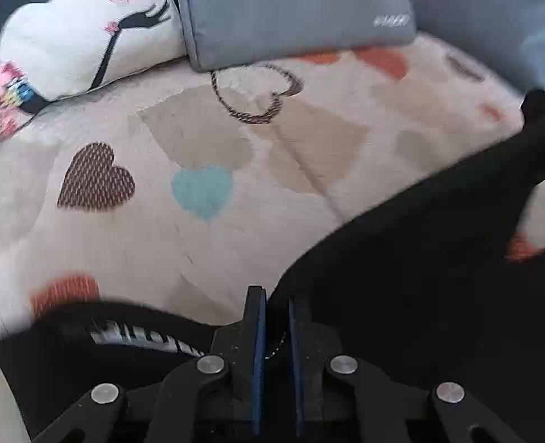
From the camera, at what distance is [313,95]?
35.9 cm

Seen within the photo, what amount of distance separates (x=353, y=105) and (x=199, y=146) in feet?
0.572

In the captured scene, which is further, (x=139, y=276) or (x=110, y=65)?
(x=110, y=65)

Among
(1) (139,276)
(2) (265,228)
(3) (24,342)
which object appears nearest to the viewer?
(3) (24,342)

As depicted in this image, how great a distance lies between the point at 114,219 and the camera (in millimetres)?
252

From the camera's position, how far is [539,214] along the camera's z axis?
0.939 feet

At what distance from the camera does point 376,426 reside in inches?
2.17

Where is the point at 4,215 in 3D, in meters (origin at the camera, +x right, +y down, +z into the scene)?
(-0.236, -0.002, 0.234)

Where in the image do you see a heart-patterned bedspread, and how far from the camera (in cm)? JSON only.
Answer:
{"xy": [223, 143], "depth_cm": 30.9}

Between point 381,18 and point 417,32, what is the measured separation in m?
0.146

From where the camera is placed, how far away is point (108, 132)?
30.1 centimetres

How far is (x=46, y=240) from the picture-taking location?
0.232 m

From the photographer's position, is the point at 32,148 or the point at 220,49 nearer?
the point at 32,148

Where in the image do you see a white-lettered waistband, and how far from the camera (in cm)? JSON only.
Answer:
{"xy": [133, 333], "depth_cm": 13.2}

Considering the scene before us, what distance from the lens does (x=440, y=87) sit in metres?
0.414

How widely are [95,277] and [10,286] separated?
0.076 m

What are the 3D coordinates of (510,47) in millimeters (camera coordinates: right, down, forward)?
(413, -296, 433)

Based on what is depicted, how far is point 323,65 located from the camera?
405 mm

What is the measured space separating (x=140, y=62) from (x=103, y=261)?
0.762 feet
